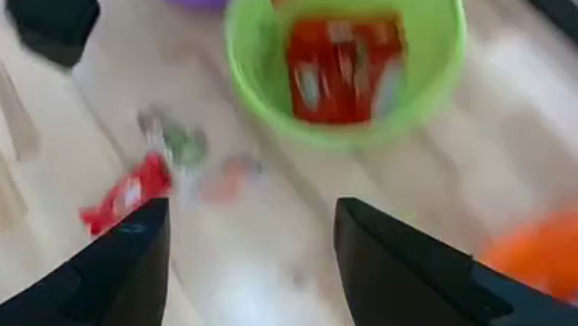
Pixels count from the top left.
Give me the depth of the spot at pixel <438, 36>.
The spot at pixel <438, 36> is at a depth of 34.5 cm.

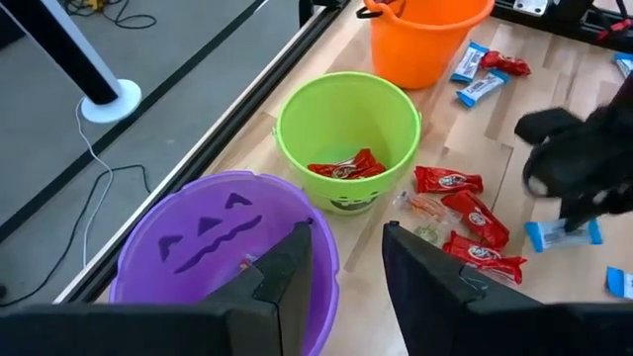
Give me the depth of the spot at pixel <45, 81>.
The spot at pixel <45, 81> is at a depth of 175.0 cm.

